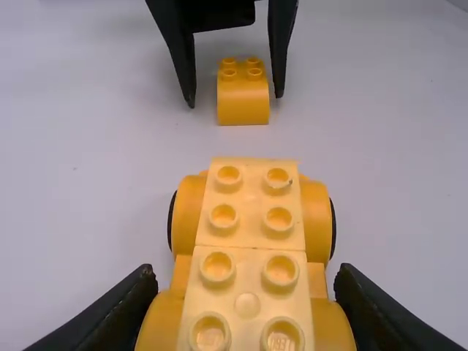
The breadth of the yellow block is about 32 millimeters.
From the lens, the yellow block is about 174 millimeters away.
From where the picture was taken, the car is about 87 millimeters away.
